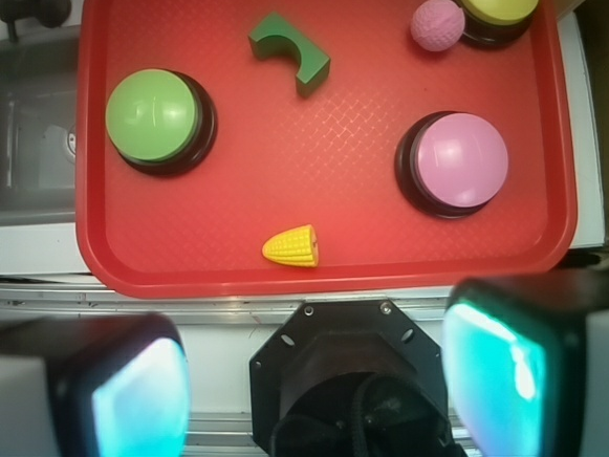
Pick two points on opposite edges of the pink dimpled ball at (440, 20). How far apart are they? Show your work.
Physical span ≈ 4.4 cm
Endpoints: (419, 46), (455, 3)
Span in pixels = √((455 - 419)² + (46 - 3)²) = 56 px
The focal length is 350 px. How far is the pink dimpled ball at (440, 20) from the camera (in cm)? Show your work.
Distance from the camera = focal length × physical span / span in pixels = 350 × 4.4 / 56 = 27.5 cm
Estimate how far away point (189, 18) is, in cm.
30.4
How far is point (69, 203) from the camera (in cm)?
30.5
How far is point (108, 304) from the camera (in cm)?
30.0
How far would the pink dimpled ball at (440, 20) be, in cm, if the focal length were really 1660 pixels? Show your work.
Distance from the camera = focal length × physical span / span in pixels = 1660 × 4.4 / 56 = 130.4 cm
